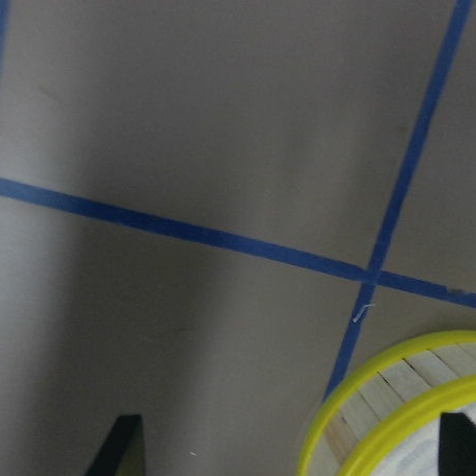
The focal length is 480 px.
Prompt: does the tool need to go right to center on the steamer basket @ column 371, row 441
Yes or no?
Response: Yes

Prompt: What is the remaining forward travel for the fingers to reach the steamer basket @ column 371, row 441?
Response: About 10.5 centimetres along the axis.

